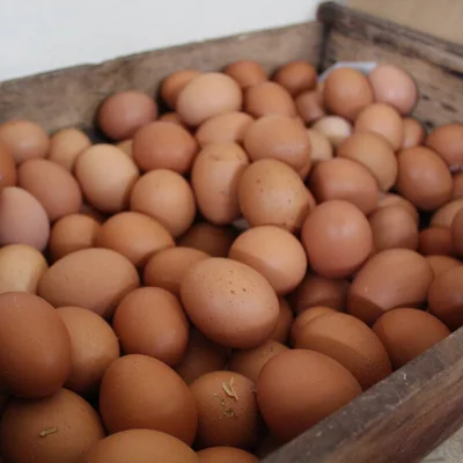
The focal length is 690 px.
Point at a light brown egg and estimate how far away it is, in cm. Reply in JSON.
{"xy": [302, 391], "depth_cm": 32.2}
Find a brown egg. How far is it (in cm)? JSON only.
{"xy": [14, 347], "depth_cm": 32.2}
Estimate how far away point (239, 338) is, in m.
0.380
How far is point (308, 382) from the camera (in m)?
0.325
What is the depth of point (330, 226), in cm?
43.1
